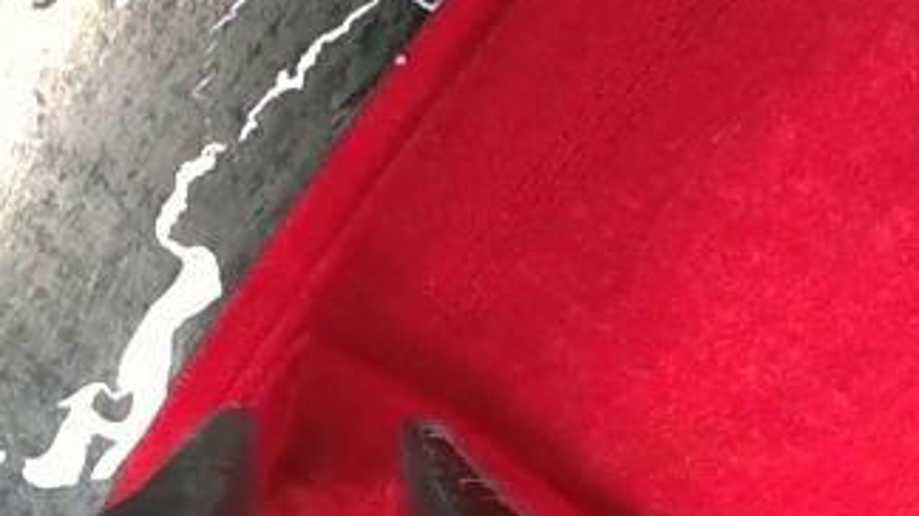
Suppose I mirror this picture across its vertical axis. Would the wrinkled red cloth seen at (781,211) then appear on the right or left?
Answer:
Left.
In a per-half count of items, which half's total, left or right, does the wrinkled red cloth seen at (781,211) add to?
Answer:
Right.
